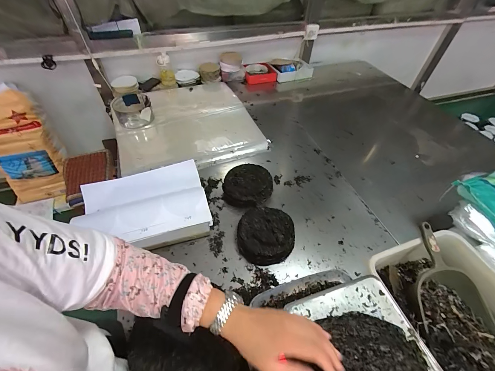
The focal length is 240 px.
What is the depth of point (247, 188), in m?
0.993
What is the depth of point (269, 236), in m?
0.838
